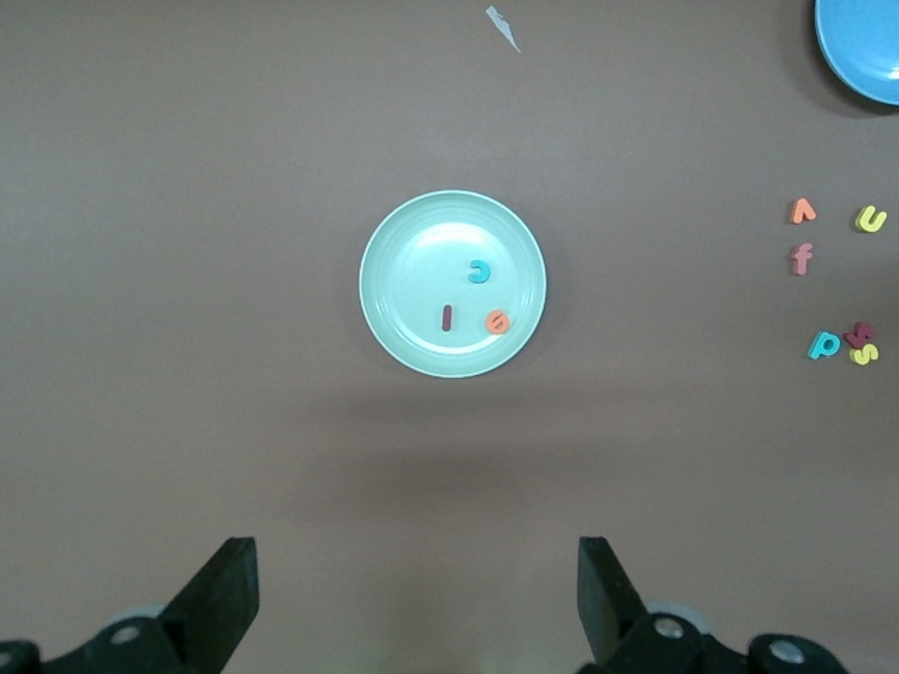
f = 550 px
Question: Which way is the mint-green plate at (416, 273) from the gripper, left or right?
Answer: left

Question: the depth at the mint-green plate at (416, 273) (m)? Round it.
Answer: 0.59 metres

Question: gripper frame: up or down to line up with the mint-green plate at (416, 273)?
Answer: up

